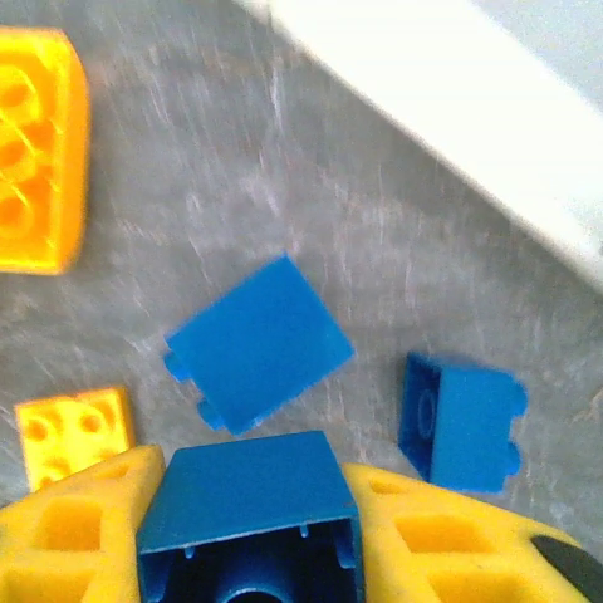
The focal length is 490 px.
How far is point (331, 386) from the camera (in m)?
0.16
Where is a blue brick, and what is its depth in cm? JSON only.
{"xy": [461, 402], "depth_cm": 12.5}
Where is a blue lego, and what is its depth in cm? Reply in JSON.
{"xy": [263, 344], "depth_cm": 12.5}
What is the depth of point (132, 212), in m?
0.16
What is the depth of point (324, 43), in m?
0.12
